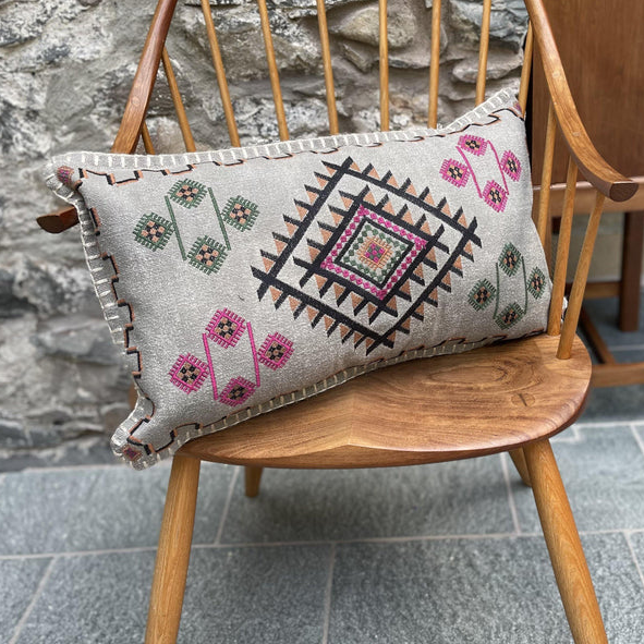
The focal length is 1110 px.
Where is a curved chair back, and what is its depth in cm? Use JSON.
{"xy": [535, 40], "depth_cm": 131.2}
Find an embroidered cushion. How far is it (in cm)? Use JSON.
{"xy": [304, 262], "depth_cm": 114.1}
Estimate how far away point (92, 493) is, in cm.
164.5
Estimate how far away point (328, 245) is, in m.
1.148
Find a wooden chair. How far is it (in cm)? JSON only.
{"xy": [470, 378], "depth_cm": 120.9}
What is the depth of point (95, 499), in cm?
163.0
